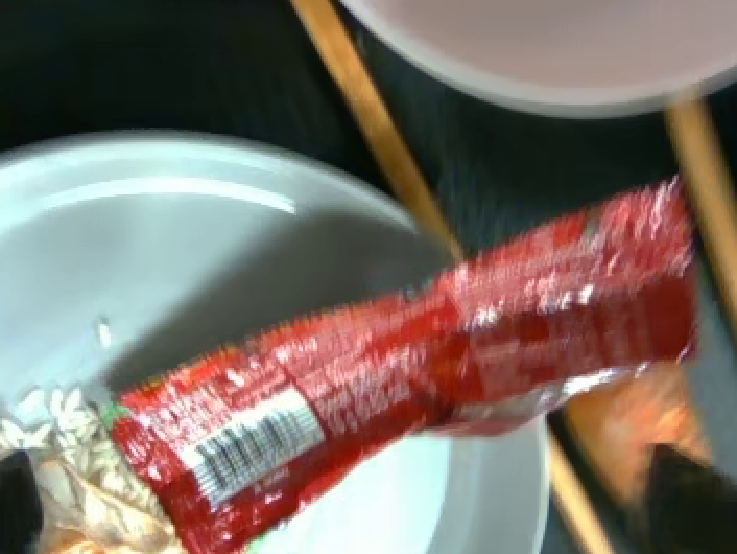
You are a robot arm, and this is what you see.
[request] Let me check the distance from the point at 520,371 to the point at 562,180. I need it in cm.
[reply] About 5.6 centimetres.
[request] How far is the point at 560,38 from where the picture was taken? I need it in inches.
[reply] About 5.3 inches.
